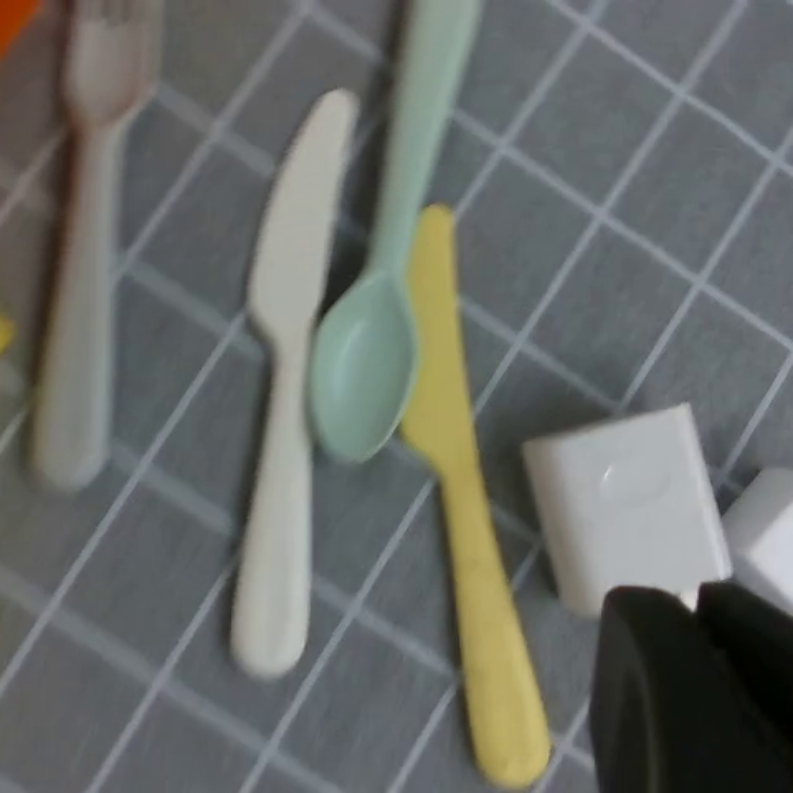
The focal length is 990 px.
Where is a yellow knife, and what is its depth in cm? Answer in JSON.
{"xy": [504, 706], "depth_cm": 30.8}
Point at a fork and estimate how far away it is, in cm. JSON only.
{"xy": [116, 33], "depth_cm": 32.0}
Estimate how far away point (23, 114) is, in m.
0.325
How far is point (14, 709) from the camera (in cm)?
31.3
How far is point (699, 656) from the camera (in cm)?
9.3
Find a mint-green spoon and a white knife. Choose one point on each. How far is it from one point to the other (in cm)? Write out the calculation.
Mint-green spoon: pixel (365, 354), depth ≈ 31.2 cm
White knife: pixel (270, 623), depth ≈ 30.0 cm
Difference across the image ≈ 8.7 cm
Depth difference = 31.2 − 30.0 = 1.2 cm
Total distance = √(difference across the image² + depth difference²) = √(8.7² + 1.2²) = 8.8 cm
